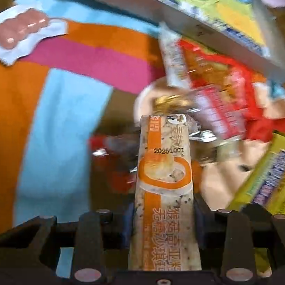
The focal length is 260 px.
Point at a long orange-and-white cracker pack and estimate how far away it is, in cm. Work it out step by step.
Position in the image: (165, 177)
Endpoints: (135, 192), (193, 192)
Span in the image = 193 - 135 = 58 px
Real span: about 3.2 cm
Distance = focal length * real span / span in the image = 260 * 3.2 / 58 = 14.3 cm
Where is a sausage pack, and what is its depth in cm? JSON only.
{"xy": [20, 29], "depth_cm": 19.0}
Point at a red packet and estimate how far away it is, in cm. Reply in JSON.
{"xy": [216, 76], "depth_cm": 30.4}
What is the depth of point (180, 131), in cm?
17.1
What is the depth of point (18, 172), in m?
0.172
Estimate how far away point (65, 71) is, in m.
0.212
